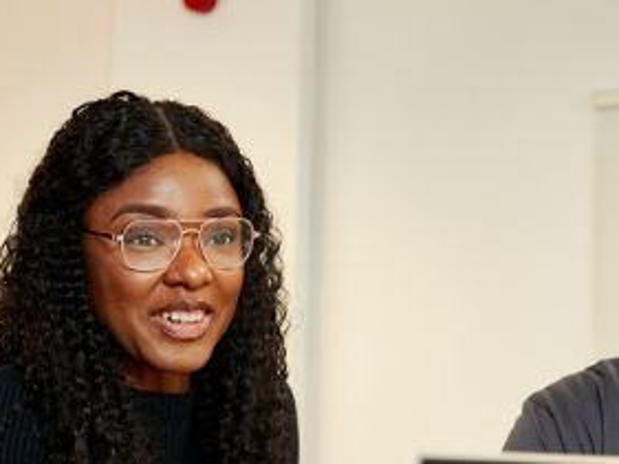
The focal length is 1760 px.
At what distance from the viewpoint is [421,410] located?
541cm

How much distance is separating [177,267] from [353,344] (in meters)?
3.36

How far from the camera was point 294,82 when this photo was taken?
558cm

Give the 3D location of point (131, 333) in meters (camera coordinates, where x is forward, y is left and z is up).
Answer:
(2.23, 0.23, -0.13)

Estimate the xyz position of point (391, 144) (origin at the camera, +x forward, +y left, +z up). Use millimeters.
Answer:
(5582, -256, 277)

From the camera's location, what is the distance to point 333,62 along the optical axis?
5.71 m

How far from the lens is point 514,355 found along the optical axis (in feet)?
17.3

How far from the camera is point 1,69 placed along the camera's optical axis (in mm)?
6247

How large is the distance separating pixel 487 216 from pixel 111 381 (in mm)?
3330

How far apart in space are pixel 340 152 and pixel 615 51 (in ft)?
3.08

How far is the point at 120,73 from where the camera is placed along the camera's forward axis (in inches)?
232

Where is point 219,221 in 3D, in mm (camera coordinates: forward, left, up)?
(2283, 117, 14)

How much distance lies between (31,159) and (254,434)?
3947mm

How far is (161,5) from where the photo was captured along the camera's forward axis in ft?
19.1

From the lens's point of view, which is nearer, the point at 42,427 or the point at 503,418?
the point at 42,427

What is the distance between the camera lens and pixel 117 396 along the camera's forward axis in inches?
85.0

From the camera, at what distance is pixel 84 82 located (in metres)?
6.10

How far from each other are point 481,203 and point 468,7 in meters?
0.61

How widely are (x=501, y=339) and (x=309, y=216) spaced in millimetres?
751

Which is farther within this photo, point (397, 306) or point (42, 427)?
point (397, 306)
